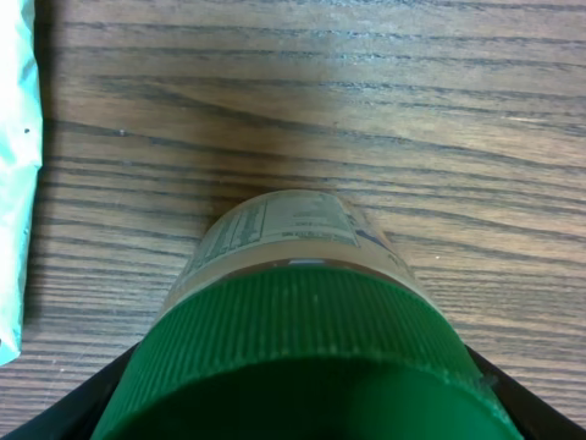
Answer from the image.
**Question:** Is pixel x=159, y=60 at a shallower depth than pixel x=546, y=278? Return a boolean.
**Answer:** True

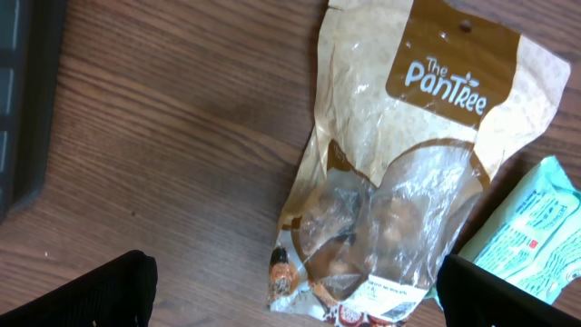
**Question:** Is pixel x=463, y=79 at a shallower depth than pixel x=42, y=211? Return a boolean.
**Answer:** True

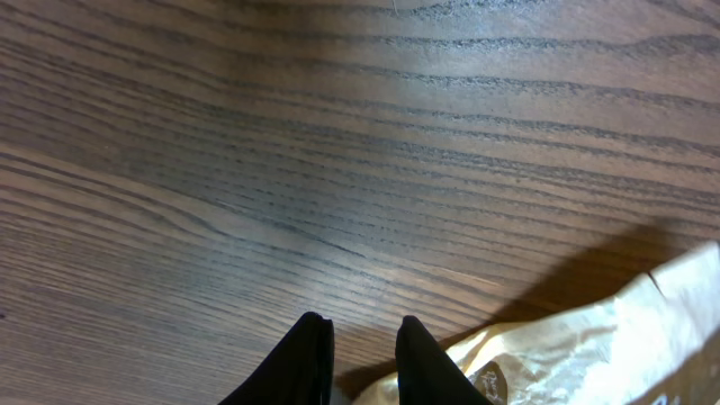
**Question:** Is pixel x=468, y=385 at a shallower depth than pixel x=465, y=122? Return a boolean.
**Answer:** True

